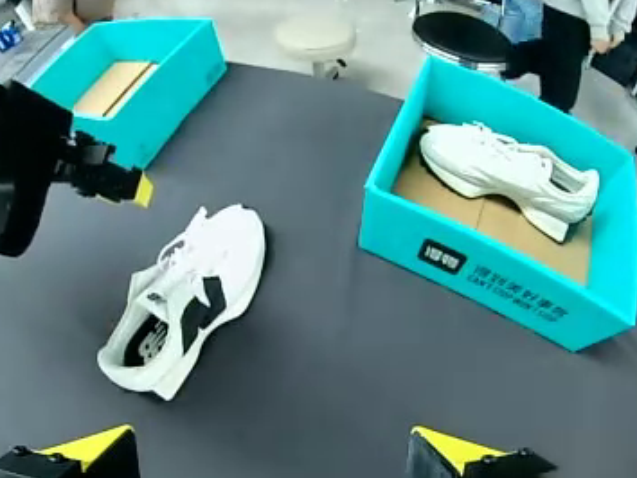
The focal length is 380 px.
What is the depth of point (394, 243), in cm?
45.9
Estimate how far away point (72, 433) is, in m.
0.490
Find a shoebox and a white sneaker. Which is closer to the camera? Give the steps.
Shoebox: at (573, 290), depth ≈ 32.1 cm
White sneaker: at (200, 284), depth ≈ 45.2 cm
Compare the depths: 32.1 < 45.2
Closer to the camera: shoebox
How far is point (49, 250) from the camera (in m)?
0.611
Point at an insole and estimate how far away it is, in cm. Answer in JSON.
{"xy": [148, 340], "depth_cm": 47.5}
